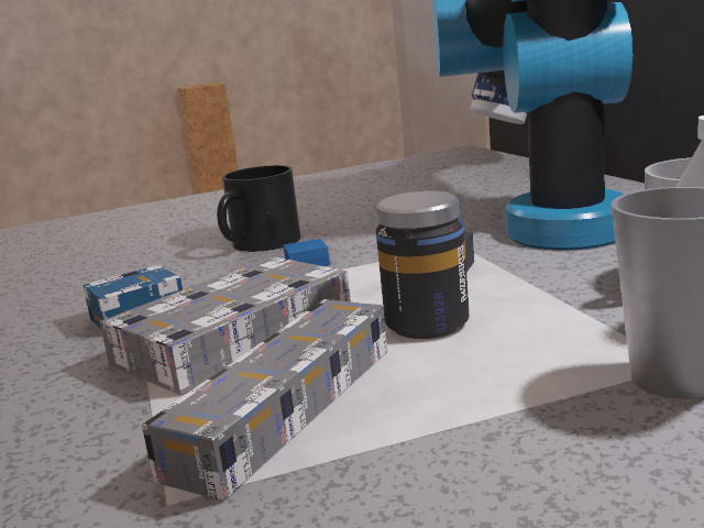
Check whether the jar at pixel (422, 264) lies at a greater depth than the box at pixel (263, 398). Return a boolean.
True
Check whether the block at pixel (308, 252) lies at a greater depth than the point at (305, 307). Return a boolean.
True
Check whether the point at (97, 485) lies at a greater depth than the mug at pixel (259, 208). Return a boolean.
False
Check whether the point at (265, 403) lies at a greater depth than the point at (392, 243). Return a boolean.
False
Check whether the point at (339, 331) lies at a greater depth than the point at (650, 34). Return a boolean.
False
